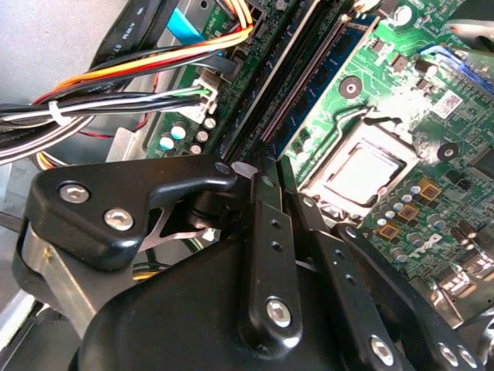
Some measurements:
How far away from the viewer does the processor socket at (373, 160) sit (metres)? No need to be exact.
approx. 0.18 m

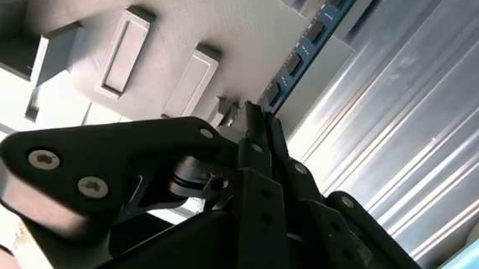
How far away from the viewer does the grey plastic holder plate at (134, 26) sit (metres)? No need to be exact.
approx. 0.20 m

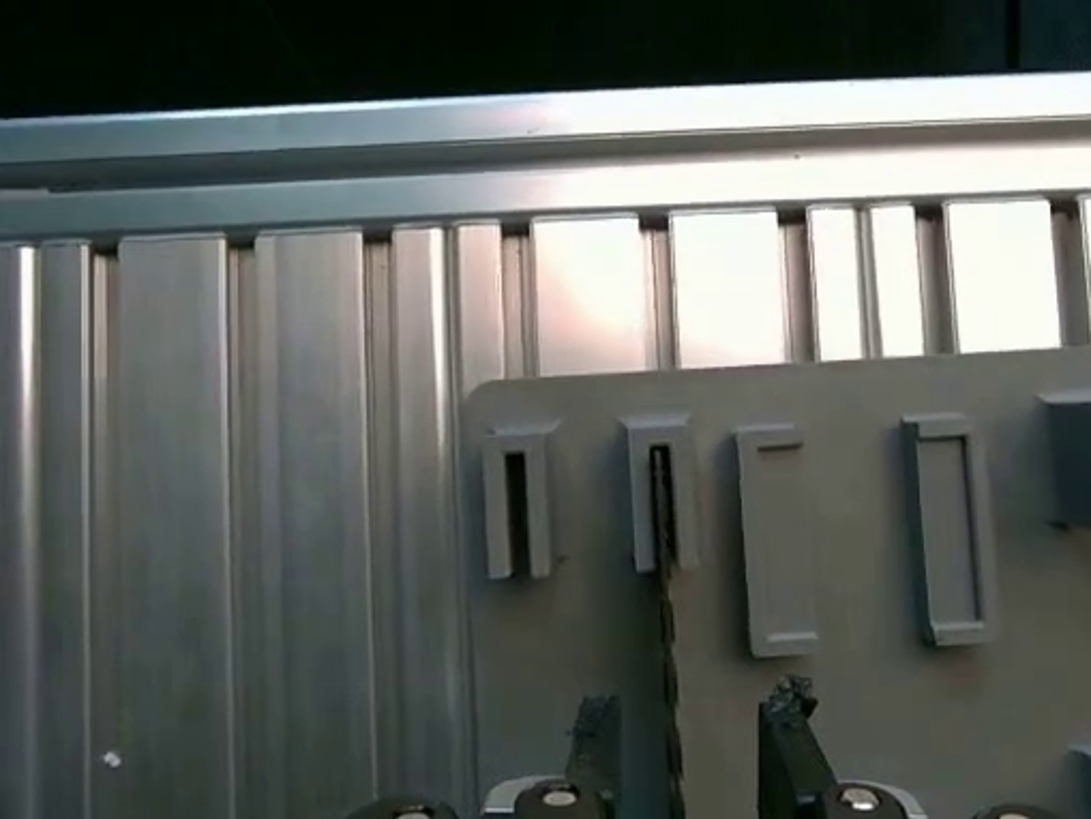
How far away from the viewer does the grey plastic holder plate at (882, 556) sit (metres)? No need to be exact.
approx. 0.23 m

